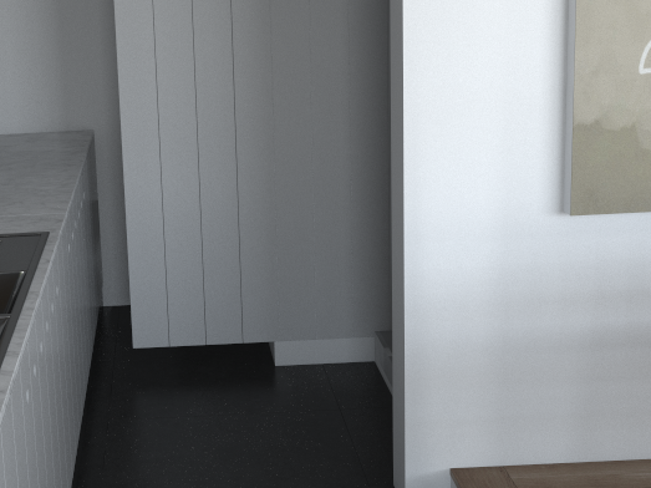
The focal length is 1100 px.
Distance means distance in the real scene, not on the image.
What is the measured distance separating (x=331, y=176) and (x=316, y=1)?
0.70 meters

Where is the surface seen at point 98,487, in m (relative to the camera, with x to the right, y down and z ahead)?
(-0.75, 0.81, 3.66)

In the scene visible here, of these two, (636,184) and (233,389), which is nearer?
(636,184)

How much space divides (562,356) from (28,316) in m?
1.67

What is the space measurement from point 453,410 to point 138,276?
5.09ft

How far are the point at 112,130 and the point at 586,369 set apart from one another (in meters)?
2.59

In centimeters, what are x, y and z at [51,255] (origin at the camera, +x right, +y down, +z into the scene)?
(-79, 4, 313)

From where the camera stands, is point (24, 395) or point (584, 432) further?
point (584, 432)

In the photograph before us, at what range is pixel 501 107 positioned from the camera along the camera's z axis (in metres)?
3.25

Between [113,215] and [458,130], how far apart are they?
2469 millimetres

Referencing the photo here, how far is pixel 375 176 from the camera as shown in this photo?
14.8 ft

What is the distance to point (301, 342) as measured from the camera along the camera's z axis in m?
4.67

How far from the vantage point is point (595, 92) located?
322cm

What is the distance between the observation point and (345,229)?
4.55m

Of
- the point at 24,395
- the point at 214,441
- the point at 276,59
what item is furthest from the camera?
the point at 276,59

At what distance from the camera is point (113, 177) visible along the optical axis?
17.1ft

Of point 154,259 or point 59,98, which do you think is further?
point 59,98

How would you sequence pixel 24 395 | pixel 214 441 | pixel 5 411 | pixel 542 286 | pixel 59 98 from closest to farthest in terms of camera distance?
pixel 5 411
pixel 24 395
pixel 542 286
pixel 214 441
pixel 59 98

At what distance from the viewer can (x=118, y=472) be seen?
12.4 ft

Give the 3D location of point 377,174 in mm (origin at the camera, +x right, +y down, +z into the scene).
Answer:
(206, -281, 4510)

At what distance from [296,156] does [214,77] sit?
461mm

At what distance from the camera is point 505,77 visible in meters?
3.23

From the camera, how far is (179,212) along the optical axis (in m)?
4.43
